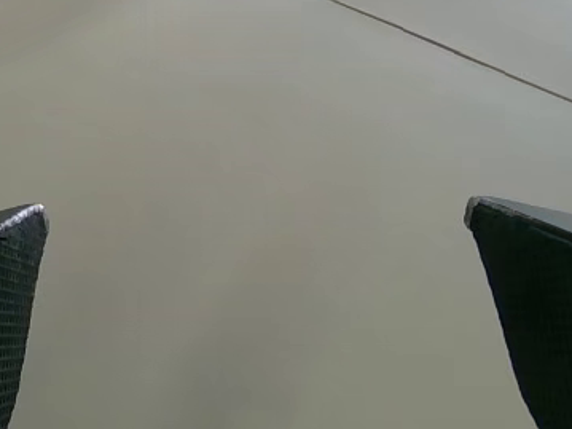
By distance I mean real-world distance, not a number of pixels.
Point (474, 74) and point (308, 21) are 8.9 cm apart.
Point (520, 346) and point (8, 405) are 6.8 cm apart.
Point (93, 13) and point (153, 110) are 7.3 cm apart.
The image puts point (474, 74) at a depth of 33.1 cm.
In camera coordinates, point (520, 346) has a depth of 9.1 cm.
